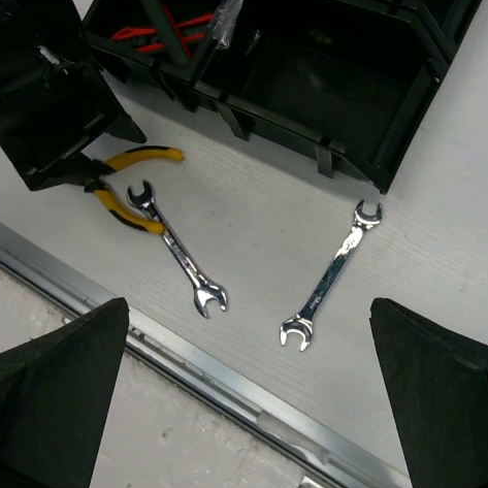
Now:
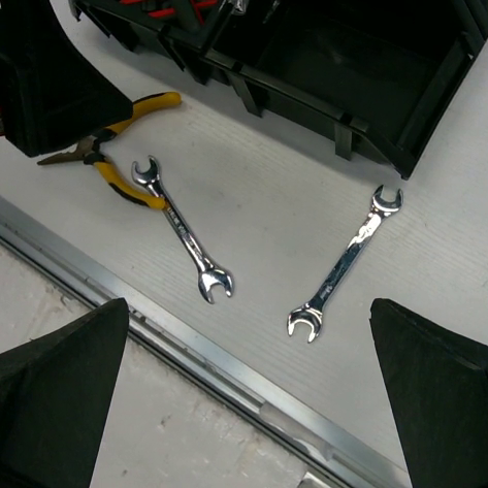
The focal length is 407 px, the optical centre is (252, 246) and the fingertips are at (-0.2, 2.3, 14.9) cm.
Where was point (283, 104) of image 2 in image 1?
[267, 129]
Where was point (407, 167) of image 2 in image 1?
[384, 183]
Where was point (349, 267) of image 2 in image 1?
[335, 278]
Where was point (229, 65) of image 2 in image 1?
[216, 95]
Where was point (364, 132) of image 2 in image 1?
[342, 153]
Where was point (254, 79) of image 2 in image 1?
[239, 108]
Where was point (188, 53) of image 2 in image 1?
[177, 85]
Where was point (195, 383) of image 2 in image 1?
[194, 395]
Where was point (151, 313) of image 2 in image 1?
[149, 330]
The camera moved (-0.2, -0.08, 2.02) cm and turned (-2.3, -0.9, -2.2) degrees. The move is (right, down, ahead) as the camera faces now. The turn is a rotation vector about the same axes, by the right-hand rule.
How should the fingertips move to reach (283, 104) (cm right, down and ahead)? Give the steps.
In image 1: (267, 129)
Lens distortion: small
Without the rotation = (267, 129) rotated by (2.3, 0.9, 2.2) degrees = (278, 112)
Parallax in y = 112 - 104 = 8 px, too small to triangulate
Depth: about 32.1 cm
Right of the camera = (x - centre x) * depth / focal length = (283 - 252) * 32.1 / 407 = 2.4 cm
Down from the camera = (y - centre y) * depth / focal length = (104 - 246) * 32.1 / 407 = -11.2 cm
From the fingertips = (right, down, depth) - fingertips = (2.4, -11.2, 32.1) - (-0.2, 2.3, 14.9) = (2.6, -13.5, 17.2) cm
If I closed now, would that point be between the fingertips? no
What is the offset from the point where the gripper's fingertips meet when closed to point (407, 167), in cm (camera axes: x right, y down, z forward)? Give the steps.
In image 1: (384, 183)
Lens distortion: small
Without the rotation = (384, 183) rotated by (2.3, 0.9, 2.2) degrees = (395, 171)
Parallax in x = 395 - 407 = -12 px
Pixels from centre = 395 - 252 = 143 px
Depth = (focal length * move right - pixels from centre * move ahead) / parallax = (407 * (-0.2) - 143 * 2.02) / (-12) = (-81.4 - 288.86) / (-12) = -370.26 / (-12) = 30.9 cm
Right of the camera = (x - centre x) * depth / focal length = (407 - 252) * 30.9 / 407 = 11.8 cm
Down from the camera = (y - centre y) * depth / focal length = (167 - 246) * 30.9 / 407 = -6.0 cm
From the fingertips = (right, down, depth) - fingertips = (11.8, -6.0, 30.9) - (-0.2, 2.3, 14.9) = (12.0, -8.3, 16.0) cm
If I closed now, would that point be between the fingertips? no
